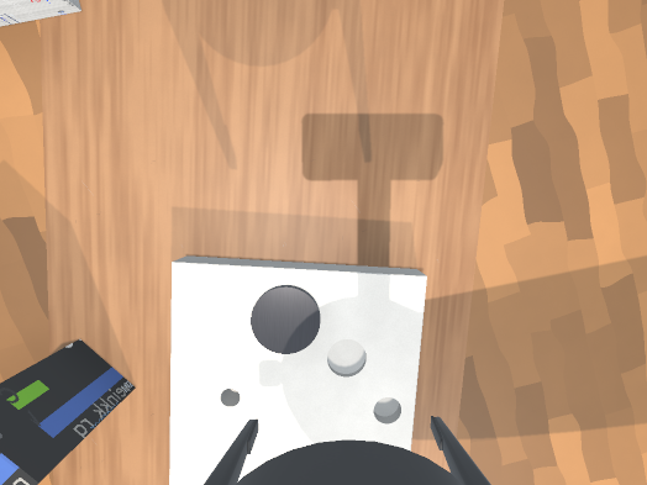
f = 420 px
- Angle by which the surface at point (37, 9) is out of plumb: 0 deg
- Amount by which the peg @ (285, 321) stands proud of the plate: 0.3 in
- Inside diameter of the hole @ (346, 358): 0.9 in
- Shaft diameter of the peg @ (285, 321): 1.6 in
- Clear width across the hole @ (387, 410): 0.7 in
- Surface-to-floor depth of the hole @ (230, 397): 0.8 in
